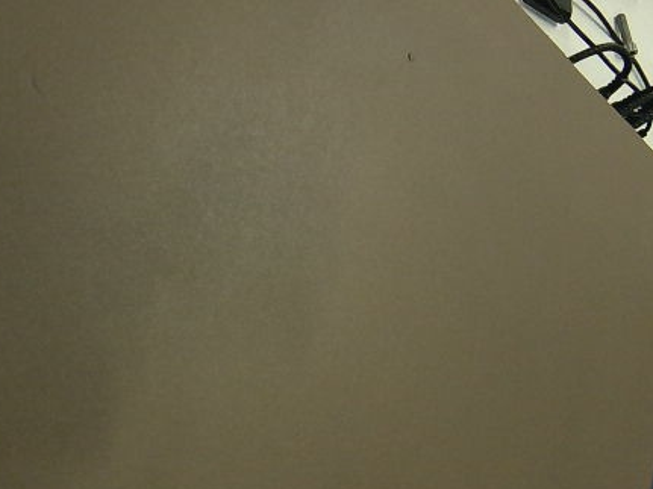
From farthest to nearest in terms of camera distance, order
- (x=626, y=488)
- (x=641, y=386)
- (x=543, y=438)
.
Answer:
(x=641, y=386) → (x=626, y=488) → (x=543, y=438)

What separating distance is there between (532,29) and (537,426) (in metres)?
0.19

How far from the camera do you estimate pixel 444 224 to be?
0.943ft

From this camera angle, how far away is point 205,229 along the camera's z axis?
225 mm

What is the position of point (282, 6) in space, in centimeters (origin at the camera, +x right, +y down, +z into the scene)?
(-1.7, -9.0, 26.0)

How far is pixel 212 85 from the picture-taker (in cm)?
23.6

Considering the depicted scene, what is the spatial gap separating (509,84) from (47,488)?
0.26 meters

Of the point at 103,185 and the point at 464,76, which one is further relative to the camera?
the point at 464,76

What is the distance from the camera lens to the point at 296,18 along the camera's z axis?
26.3cm

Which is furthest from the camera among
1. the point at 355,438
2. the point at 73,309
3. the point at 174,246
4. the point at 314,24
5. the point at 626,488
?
the point at 626,488

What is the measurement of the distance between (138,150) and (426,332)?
127 mm

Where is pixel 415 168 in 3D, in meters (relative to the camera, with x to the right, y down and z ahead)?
(0.036, -0.031, 0.284)

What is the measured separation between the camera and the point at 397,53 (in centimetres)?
29.1

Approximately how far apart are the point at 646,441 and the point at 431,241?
153 mm

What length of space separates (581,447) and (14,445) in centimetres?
23.0

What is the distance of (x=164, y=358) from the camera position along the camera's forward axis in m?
0.21

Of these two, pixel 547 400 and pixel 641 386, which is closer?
pixel 547 400

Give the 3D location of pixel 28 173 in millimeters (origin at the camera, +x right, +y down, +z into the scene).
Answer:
(-84, -20, 196)

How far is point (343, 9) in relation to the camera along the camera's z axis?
278 millimetres

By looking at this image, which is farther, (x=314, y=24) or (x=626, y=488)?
(x=626, y=488)

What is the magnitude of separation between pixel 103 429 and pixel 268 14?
0.15m

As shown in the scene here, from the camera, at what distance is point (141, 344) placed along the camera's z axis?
207 mm

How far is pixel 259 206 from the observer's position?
0.783ft
